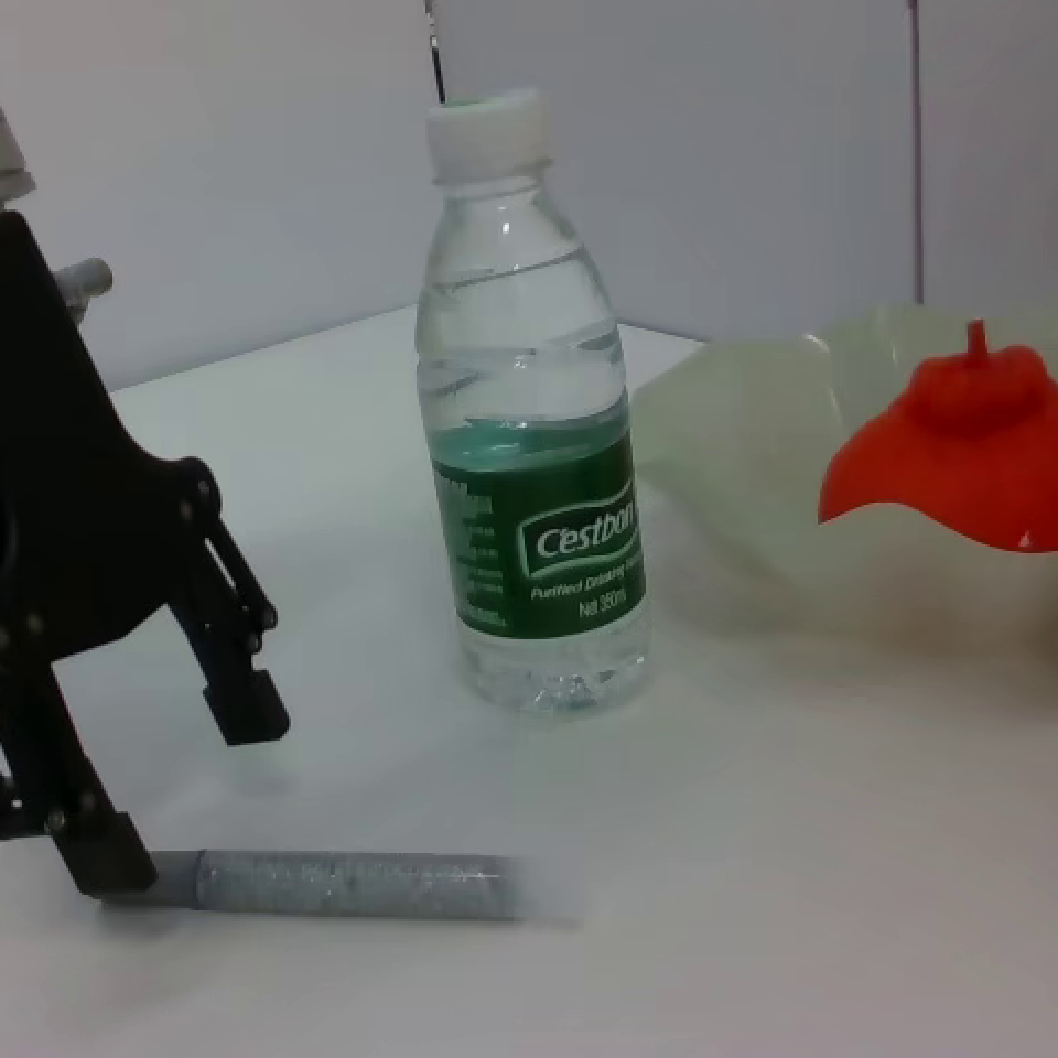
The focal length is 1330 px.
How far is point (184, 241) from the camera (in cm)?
86.7
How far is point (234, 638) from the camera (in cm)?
36.3
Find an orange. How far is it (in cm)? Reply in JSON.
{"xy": [968, 441], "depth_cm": 41.6}
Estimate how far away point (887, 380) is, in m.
0.529
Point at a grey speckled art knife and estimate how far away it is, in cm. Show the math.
Position in the image: (340, 889)
Edges: (332, 914), (334, 853)
Span in the image = √((334 − 332)² + (914 − 853)²) = 61 px
Actual span ≈ 1.6 cm
Distance = focal length × actual span / span in the image = 1330 × 1.6 / 61 = 34.9 cm
